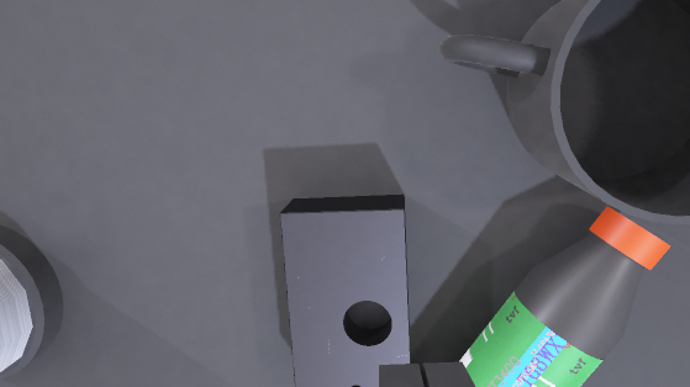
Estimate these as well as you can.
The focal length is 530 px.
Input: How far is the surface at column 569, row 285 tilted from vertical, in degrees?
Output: 43 degrees
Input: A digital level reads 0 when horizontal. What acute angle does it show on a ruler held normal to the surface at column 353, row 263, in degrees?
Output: 90 degrees
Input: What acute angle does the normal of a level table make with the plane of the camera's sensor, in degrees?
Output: 77 degrees
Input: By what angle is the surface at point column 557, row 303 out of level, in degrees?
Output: 39 degrees
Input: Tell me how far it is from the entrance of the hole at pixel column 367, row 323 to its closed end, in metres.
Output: 0.018 meters
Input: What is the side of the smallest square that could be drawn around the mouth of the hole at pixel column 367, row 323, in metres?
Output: 0.023 meters
